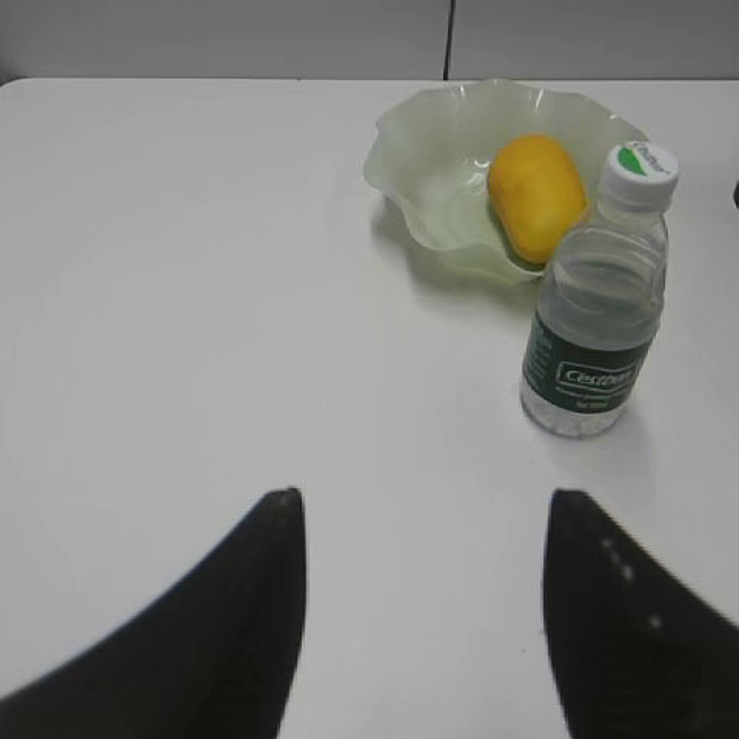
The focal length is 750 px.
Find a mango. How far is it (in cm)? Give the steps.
Pixel: (538, 199)
Edge pixels: (498, 216), (579, 178)
Span in pixels = sqrt((579 - 498)**2 + (216 - 178)**2) = 89 px
Physical span ~ 6.0 cm
Depth = focal length * physical span / span in pixels = 750 * 6.0 / 89 = 50.6 cm
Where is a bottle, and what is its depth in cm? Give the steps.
Pixel: (596, 322)
Edge pixels: (546, 274), (662, 302)
Span in pixels = sqrt((662 - 546)**2 + (302 - 274)**2) = 119 px
Physical span ~ 5.7 cm
Depth = focal length * physical span / span in pixels = 750 * 5.7 / 119 = 35.9 cm
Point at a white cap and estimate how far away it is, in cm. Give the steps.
Pixel: (638, 183)
Edge pixels: (605, 165), (672, 188)
Span in pixels = sqrt((672 - 605)**2 + (188 - 165)**2) = 71 px
Physical span ~ 2.9 cm
Depth = focal length * physical span / span in pixels = 750 * 2.9 / 71 = 30.6 cm
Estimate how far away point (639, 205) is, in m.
0.324
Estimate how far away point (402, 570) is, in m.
0.372
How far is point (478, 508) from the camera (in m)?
0.397
